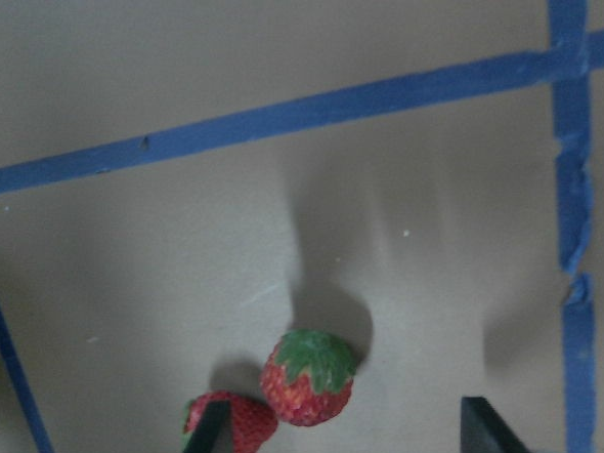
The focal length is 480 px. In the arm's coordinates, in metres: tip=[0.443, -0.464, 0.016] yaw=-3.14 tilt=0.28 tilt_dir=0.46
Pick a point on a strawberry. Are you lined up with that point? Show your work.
Strawberry: at (308, 373)
Going straight down, the gripper lands at: (354, 387)
Error right in the image ≈ -0.010 m
Error up in the image ≈ 0.019 m
Image right, in the arm's axes = (cos(yaw), sin(yaw)) = (cos(-3.14), sin(-3.14)) = (-1.000, -0.002)
Image up, in the arm's axes = (-sin(yaw), cos(yaw)) = (0.002, -1.000)
Move = error right × image right + error up × image up = -0.010 × (-1.000, -0.002) + 0.019 × (0.002, -1.000) = (0.010, -0.019) m
Goal = tip + move = (0.443, -0.464) + (0.010, -0.019) = (0.453, -0.483) m
Distance to move = √(0.010² + (-0.019)²) = 0.021 m
Lined up (within 0.02 m)? 0.021 ≥ 0.02, so no
